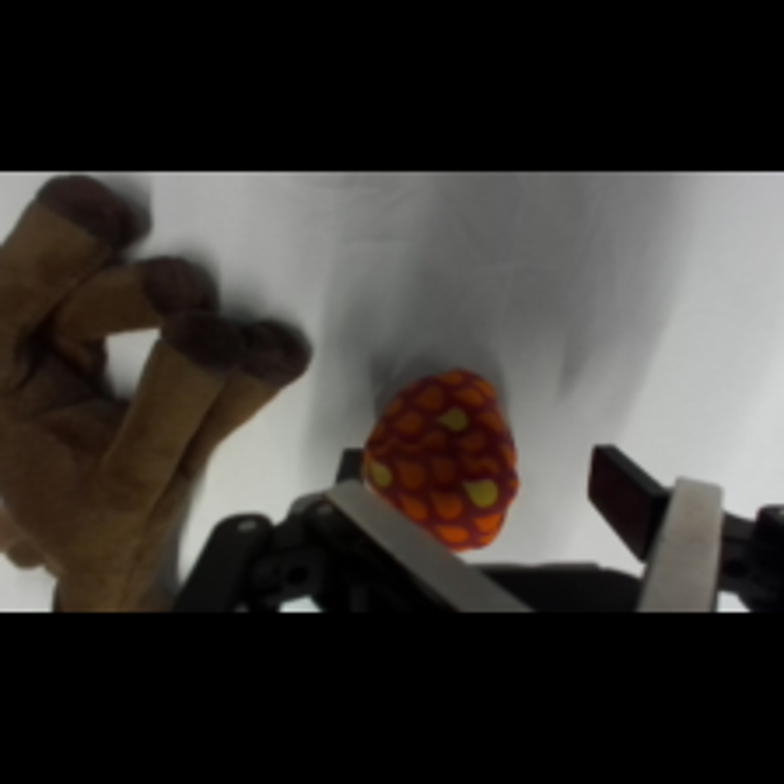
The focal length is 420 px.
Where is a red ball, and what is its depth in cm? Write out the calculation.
Pixel: (442, 460)
Edges: (391, 406), (513, 500)
Size in the image = √((513 - 391)² + (500 - 406)²) = 154 px
Real size ≈ 6.0 cm
Depth = focal length × real size / size in the image = 420 × 6.0 / 154 = 16.4 cm
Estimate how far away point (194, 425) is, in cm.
15.7
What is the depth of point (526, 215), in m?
0.18
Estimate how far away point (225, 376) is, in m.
0.16
